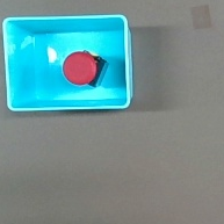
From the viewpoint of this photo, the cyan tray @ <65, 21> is 55 centimetres away.
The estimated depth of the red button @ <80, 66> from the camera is 53 centimetres.
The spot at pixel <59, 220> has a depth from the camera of 63 centimetres.
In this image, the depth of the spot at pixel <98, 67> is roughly 56 centimetres.
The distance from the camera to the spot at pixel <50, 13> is 62 centimetres.
